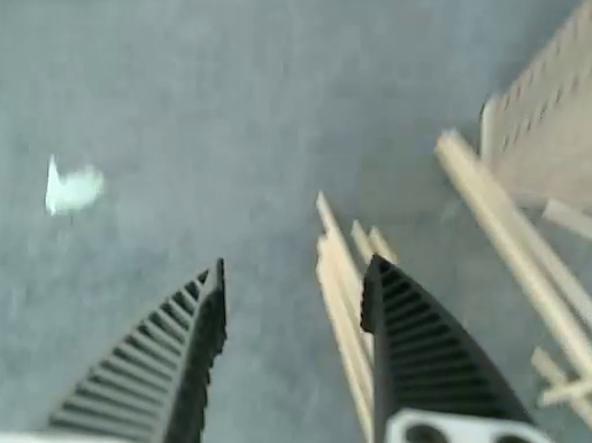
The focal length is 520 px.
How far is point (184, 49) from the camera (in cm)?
37.8
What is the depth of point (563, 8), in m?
0.371
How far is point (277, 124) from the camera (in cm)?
35.7
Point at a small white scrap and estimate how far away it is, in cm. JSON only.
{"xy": [72, 188], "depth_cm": 35.1}
